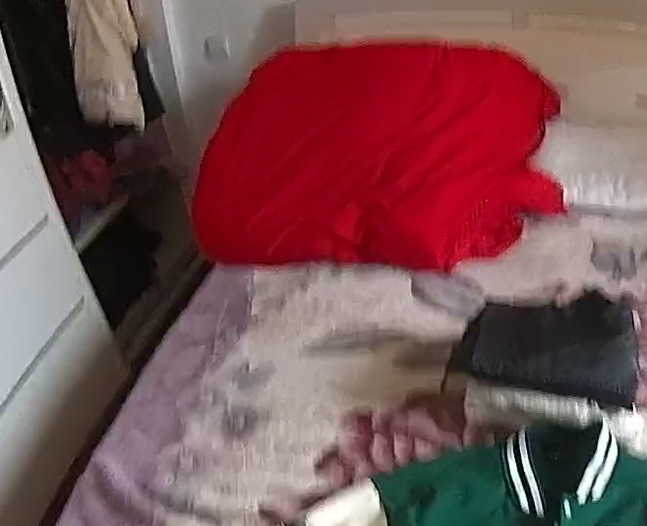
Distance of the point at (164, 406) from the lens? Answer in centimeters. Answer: Roughly 141.4 cm from the viewpoint.
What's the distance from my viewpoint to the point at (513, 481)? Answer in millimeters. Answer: Approximately 1001 mm.
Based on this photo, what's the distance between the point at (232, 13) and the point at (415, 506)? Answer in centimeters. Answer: roughly 223.9 cm
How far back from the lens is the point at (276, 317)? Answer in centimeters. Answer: Depth: 163.1 cm.
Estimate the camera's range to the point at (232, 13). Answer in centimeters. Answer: The point at (232, 13) sits about 251.5 cm away.
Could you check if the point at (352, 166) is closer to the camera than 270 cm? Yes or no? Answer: yes
